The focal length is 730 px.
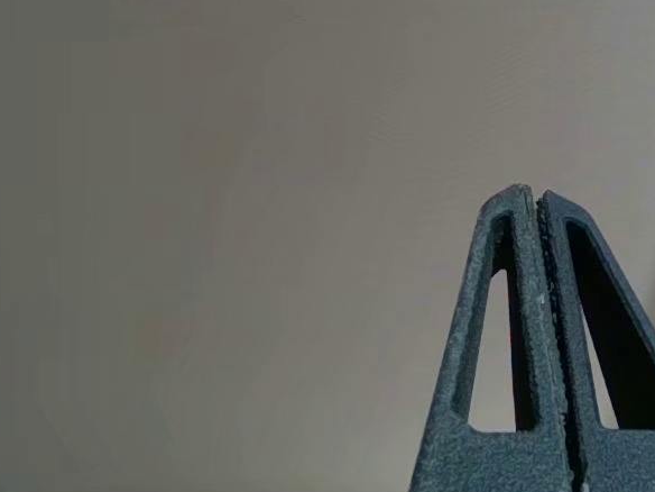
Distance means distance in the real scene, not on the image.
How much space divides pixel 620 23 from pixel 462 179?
0.16 m

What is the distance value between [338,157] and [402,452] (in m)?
0.38

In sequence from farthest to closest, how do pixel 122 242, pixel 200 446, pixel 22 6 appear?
pixel 200 446 → pixel 122 242 → pixel 22 6

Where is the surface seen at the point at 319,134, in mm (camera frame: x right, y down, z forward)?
(-3, -80, 534)

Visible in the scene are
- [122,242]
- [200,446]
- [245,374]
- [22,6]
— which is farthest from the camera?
[200,446]

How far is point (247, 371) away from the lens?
28.34 inches

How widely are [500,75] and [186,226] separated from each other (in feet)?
0.90

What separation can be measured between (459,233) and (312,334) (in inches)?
6.96

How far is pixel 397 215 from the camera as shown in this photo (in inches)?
22.60

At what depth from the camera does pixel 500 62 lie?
0.48 meters

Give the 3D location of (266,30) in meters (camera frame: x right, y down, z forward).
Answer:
(-0.037, -0.139, 0.489)

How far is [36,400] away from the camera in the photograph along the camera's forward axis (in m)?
0.79

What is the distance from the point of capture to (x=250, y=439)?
79.3 centimetres

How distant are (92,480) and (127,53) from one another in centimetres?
54.4

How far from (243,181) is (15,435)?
0.44 m

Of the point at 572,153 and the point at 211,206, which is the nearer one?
the point at 572,153

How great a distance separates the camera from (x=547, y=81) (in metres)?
0.48

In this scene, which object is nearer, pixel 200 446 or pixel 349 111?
pixel 349 111

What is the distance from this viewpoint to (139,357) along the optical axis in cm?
72.4

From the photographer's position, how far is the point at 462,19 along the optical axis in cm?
46.2

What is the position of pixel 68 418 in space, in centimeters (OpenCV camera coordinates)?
(-25.3, 17.3, 80.0)

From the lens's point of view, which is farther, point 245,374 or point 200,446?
point 200,446

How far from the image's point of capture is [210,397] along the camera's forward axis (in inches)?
29.63
